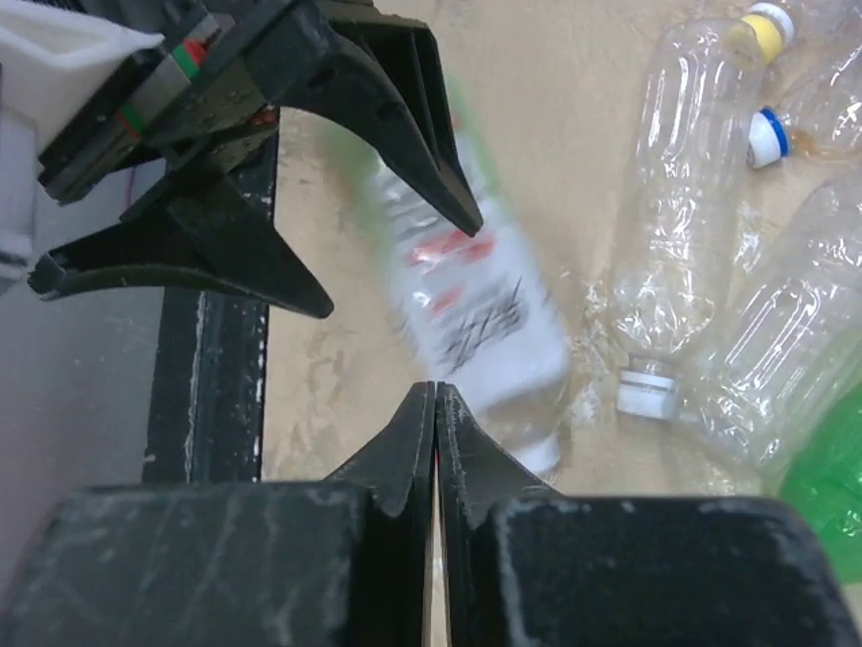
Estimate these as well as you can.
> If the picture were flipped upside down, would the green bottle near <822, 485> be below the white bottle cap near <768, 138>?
no
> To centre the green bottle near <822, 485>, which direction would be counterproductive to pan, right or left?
left
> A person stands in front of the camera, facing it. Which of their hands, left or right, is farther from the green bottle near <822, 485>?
right
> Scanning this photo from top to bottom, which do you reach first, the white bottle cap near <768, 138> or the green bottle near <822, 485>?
the white bottle cap
